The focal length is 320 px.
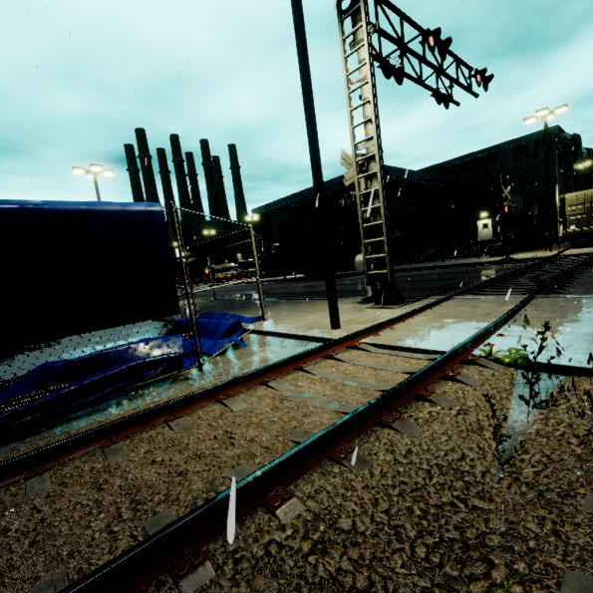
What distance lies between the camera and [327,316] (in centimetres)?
966

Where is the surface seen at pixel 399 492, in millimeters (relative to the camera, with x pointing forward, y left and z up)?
(2338, -759, -1458)

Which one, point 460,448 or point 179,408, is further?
point 179,408

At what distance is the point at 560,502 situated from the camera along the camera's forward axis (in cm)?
207

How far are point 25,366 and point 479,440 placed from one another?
11.2 metres

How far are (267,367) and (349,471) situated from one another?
2547 mm

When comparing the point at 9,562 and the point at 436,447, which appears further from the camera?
the point at 436,447

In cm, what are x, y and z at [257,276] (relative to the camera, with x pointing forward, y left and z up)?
(1024, 125, 62)

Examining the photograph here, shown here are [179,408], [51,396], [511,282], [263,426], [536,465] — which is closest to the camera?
[536,465]

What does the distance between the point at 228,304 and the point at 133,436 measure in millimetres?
13796

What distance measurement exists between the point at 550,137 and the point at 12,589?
62338 millimetres

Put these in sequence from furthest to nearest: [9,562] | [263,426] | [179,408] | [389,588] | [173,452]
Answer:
[179,408], [263,426], [173,452], [9,562], [389,588]

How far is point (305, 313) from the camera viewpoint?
10.8 meters

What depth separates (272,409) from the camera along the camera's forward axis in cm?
394

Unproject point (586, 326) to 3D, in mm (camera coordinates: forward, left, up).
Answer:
(5439, -4927, -519)

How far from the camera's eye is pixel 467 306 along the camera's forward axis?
838 cm

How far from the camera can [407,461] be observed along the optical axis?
265cm

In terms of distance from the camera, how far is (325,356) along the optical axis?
19.0ft

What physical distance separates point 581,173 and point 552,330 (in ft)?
217

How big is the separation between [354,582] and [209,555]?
87cm

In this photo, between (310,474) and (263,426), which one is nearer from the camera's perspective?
(310,474)

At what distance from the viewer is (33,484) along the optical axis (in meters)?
2.86

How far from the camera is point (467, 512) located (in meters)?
2.17
